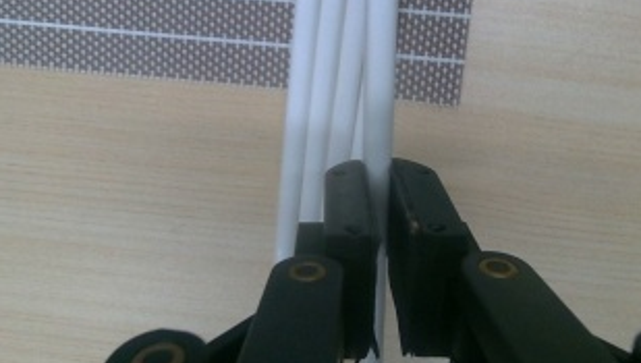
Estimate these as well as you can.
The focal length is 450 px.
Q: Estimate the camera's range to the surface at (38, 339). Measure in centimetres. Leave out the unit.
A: 16.1
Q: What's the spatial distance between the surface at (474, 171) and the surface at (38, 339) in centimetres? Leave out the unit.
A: 15.8
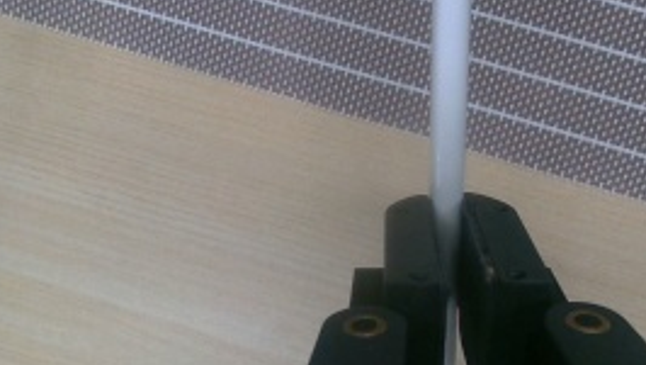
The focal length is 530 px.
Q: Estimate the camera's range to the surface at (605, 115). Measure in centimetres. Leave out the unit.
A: 14.4
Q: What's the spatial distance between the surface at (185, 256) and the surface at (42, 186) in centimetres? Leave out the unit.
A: 5.3
